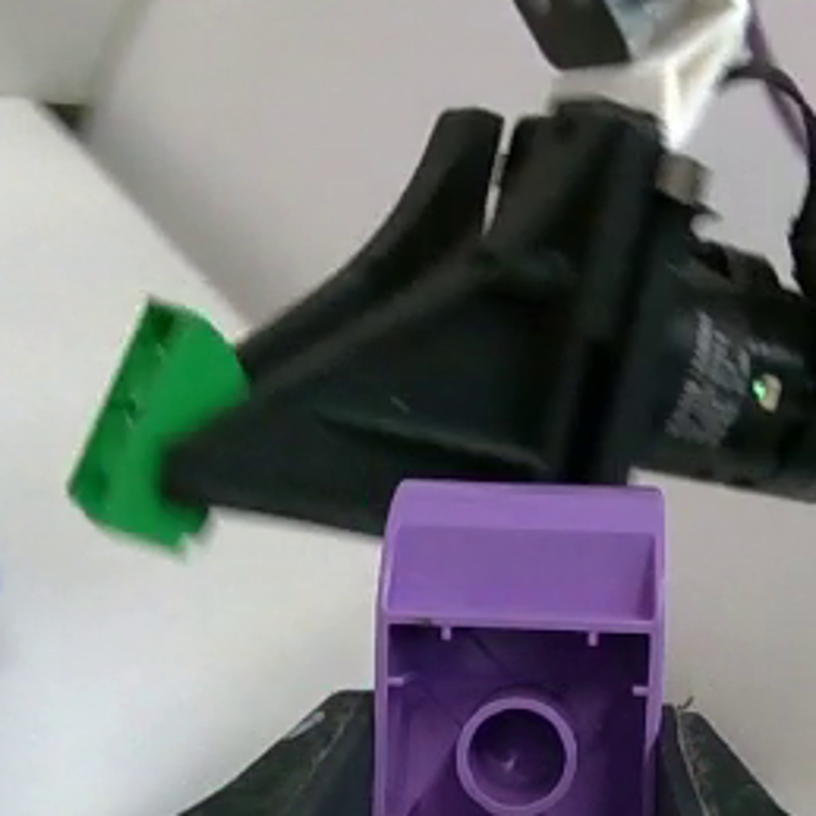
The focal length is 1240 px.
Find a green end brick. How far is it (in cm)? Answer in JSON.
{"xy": [181, 370], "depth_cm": 24.9}
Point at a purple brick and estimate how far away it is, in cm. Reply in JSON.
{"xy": [518, 622], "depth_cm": 13.5}
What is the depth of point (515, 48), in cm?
80.2
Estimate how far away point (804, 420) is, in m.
0.315
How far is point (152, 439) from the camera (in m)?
0.248
